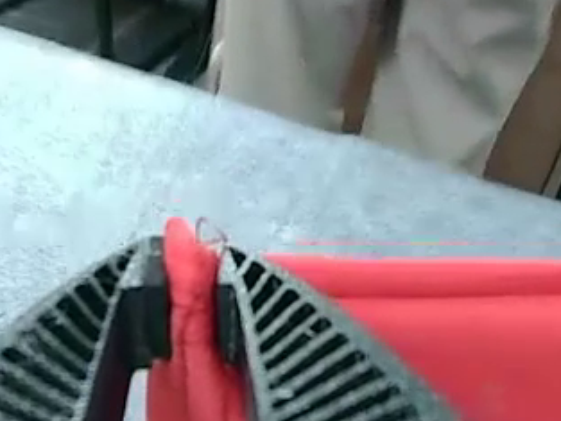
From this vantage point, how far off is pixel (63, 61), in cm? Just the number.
50.4
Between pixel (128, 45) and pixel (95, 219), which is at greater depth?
pixel (128, 45)
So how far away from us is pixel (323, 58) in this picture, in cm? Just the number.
74.3
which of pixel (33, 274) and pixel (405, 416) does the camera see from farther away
pixel (33, 274)
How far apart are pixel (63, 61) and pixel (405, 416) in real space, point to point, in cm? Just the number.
45.3
